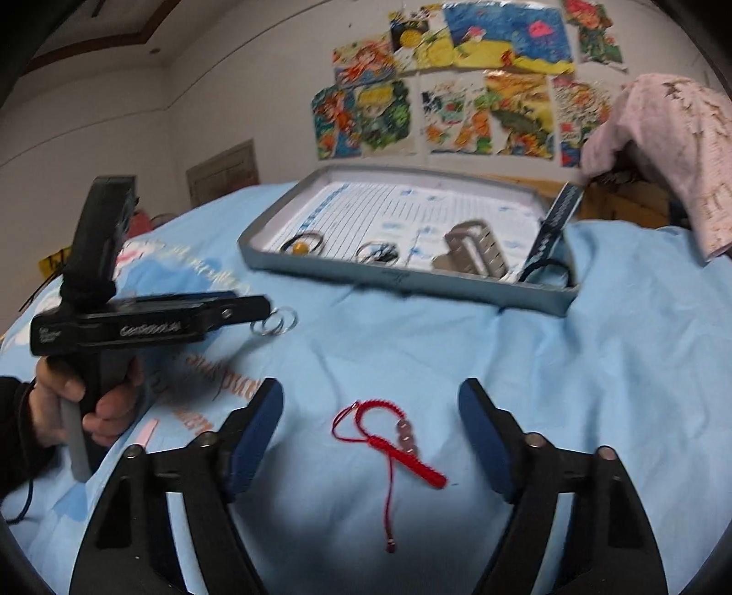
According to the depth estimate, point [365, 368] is 0.17 m from the camera.
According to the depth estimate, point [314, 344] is 0.20 m from the camera.
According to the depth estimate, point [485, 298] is 0.22 m from the camera.
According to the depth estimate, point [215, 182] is 1.67 m from the camera.
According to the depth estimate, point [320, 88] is 1.04 m from the camera.
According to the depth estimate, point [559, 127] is 0.71 m from the camera.
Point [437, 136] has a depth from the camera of 0.96 m.
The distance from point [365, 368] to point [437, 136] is 1.12 m.
